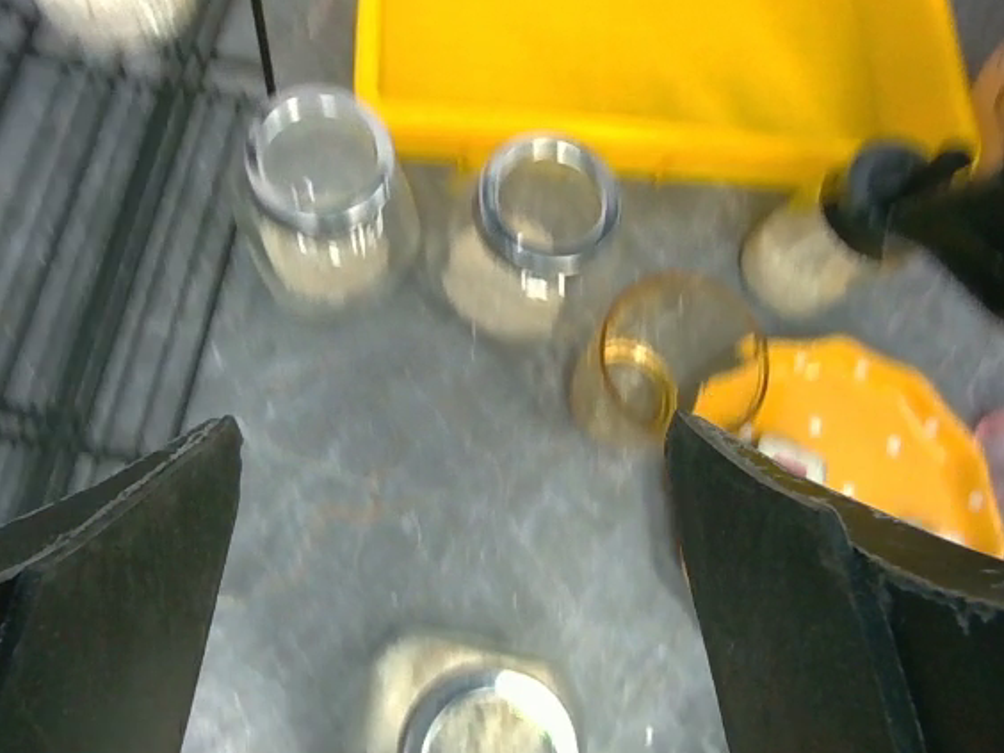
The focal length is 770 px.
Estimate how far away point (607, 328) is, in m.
0.354
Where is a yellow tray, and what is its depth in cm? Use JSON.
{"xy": [721, 40], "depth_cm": 52.4}
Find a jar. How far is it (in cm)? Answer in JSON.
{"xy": [328, 221], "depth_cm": 33.7}
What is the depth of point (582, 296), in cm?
45.7
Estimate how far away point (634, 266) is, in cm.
46.8
